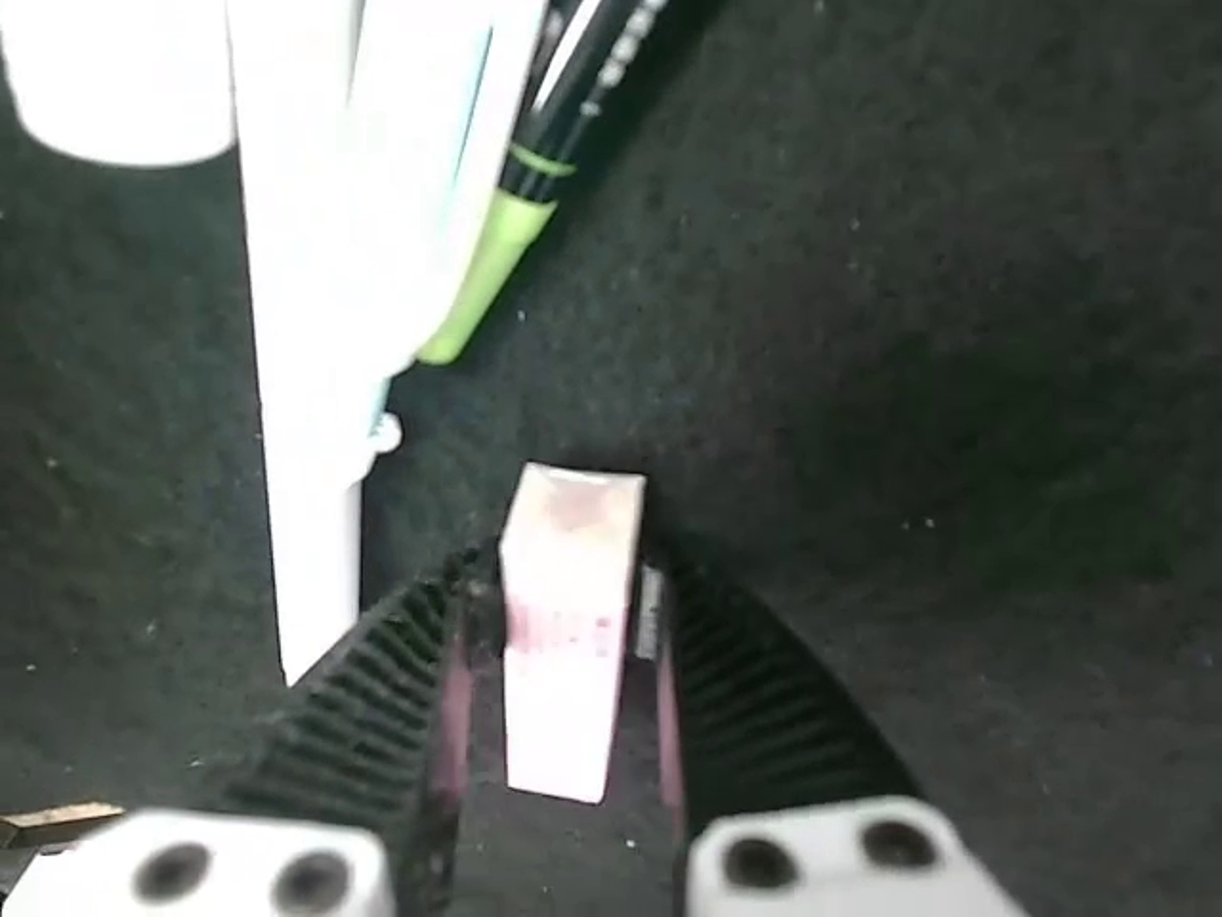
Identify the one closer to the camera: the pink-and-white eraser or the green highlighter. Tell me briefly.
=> The green highlighter sits closer.
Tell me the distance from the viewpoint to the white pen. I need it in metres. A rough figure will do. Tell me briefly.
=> The depth is 0.11 metres.
